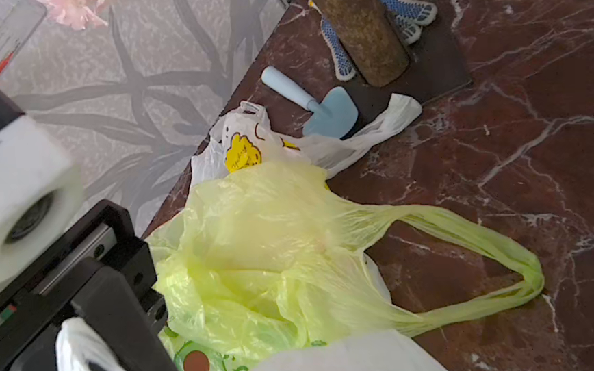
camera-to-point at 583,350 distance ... 380 mm
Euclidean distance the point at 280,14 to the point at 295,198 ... 512 mm
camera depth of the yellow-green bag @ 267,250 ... 472 mm
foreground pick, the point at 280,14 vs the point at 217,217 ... the point at 217,217
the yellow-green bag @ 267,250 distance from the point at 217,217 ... 60 mm
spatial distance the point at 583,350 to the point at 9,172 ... 401 mm
